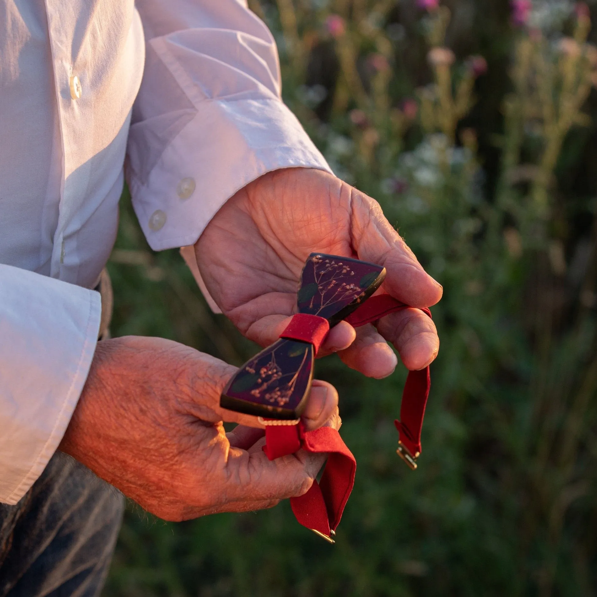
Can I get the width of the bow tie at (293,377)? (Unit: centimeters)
8.8 centimeters.
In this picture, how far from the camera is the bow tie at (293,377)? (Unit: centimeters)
42.5 centimeters.
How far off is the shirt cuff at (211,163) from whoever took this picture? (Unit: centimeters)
55.6 centimeters.
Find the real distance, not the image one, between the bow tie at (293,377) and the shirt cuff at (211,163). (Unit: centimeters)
17.7 centimeters.
